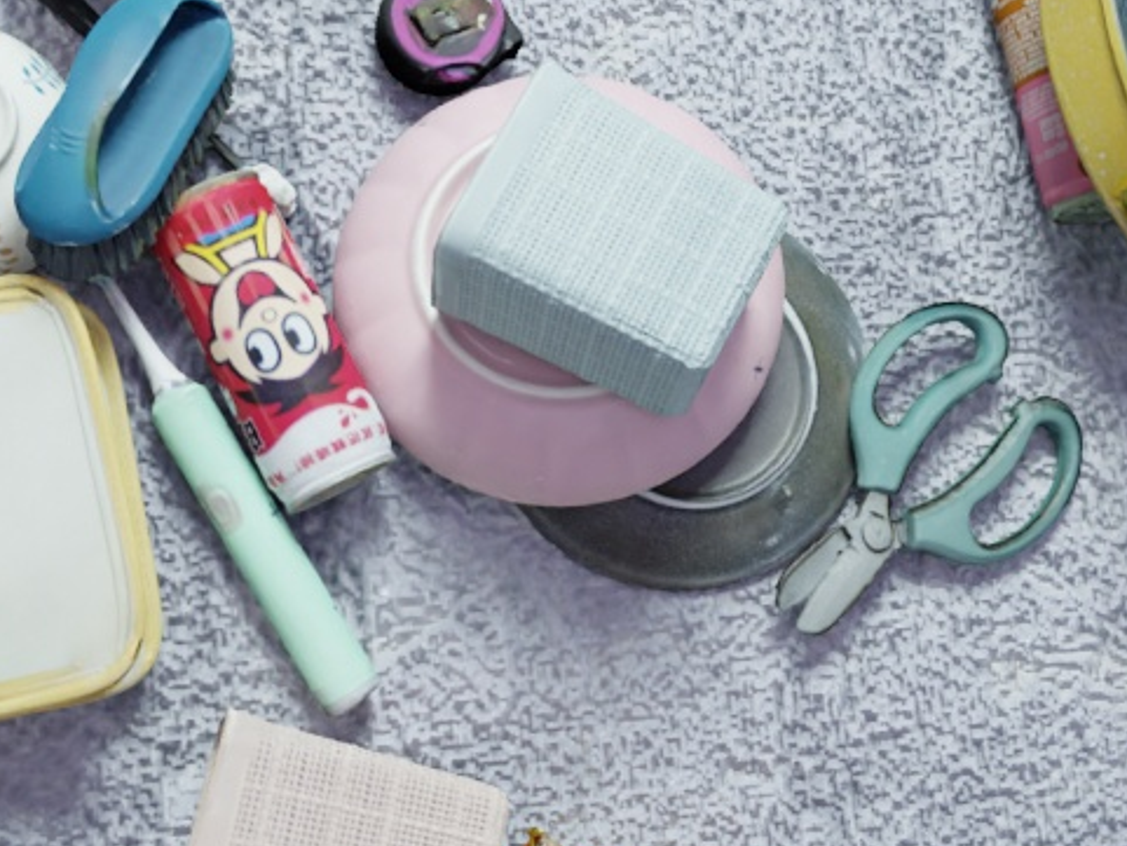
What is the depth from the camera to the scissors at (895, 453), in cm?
93.1
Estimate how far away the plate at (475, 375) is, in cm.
89.5
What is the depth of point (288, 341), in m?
0.847
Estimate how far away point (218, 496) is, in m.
0.856
